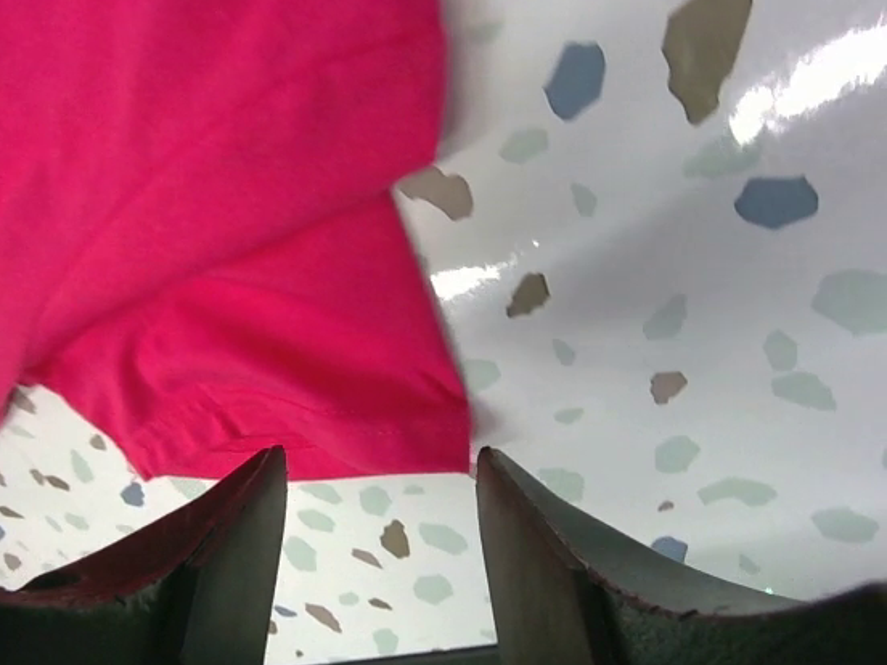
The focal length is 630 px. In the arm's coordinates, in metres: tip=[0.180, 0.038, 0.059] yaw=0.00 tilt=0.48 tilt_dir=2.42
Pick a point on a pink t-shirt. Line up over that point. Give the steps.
Pink t-shirt: at (124, 201)
Going straight down, the gripper lands at: (440, 361)
Offset right in the image ≈ -0.091 m
Offset up in the image ≈ 0.043 m
Image right, in the arm's axes = (cos(yaw), sin(yaw)) = (cos(0.00), sin(0.00)) = (1.000, 0.000)
Image up, in the arm's axes = (-sin(yaw), cos(yaw)) = (0.000, 1.000)
Move = offset right × image right + offset up × image up = -0.091 × (1.000, 0.000) + 0.043 × (0.000, 1.000) = (-0.091, 0.043) m
Target = tip + move = (0.180, 0.038) + (-0.091, 0.043) = (0.089, 0.081) m
Length of the move = √((-0.091)² + 0.043²) = 0.101 m
Lined up before moving (within 0.02 m)? 0.101 ≥ 0.02, so no
